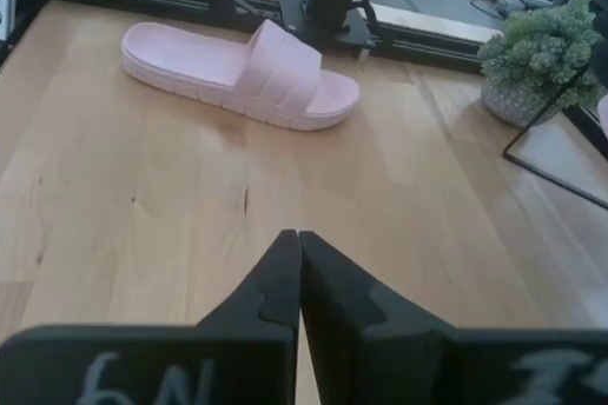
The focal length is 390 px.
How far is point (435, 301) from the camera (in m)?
0.29
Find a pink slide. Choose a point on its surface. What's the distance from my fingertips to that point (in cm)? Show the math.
Where the fingertips would meet: at (297, 258), depth ≈ 10.9 cm
Pink slide: at (262, 78), depth ≈ 36.2 cm
Ahead = object depth - fingertip depth = 36.2 - 10.9 = 25.3 cm
Right of the fingertips ≈ -0.9 cm
Down from the fingertips ≈ -12.6 cm
Distance = √(ahead² + right² + down²) = √(25.3² + (-0.9)² + (-12.6)²) = 28.3 cm
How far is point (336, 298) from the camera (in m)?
0.07
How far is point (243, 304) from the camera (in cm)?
6.7
